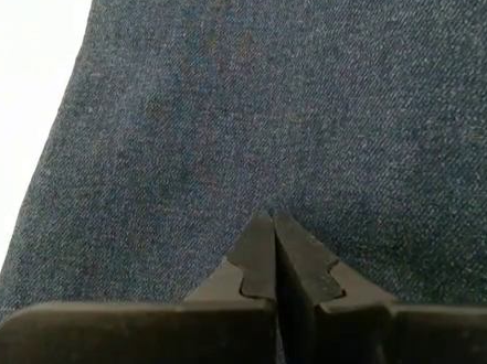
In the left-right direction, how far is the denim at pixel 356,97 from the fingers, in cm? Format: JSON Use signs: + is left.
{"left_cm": -2.5}
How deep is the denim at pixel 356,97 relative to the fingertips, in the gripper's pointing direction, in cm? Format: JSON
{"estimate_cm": 1.0}
